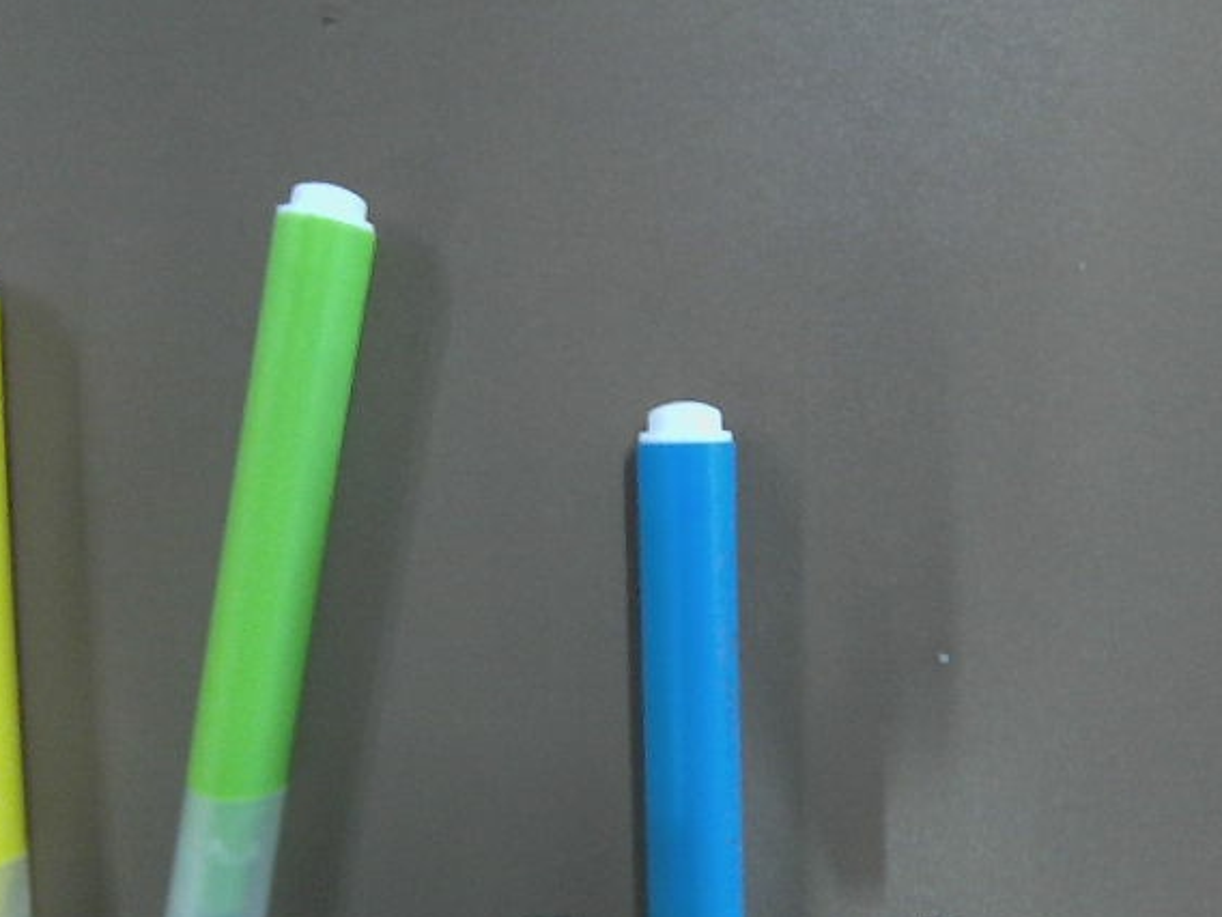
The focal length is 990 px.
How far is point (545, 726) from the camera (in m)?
0.167
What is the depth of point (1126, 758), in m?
0.168
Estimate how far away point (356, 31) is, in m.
0.169
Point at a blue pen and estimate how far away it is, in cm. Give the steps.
Position in the image: (687, 453)
Edge pixels: (643, 675), (736, 673)
Apparent size = sqrt((736 - 643)^2 + (675 - 673)^2) = 93 px
True size ≈ 1.5 cm
Distance = focal length * true size / apparent size = 990 * 1.5 / 93 = 16.0 cm
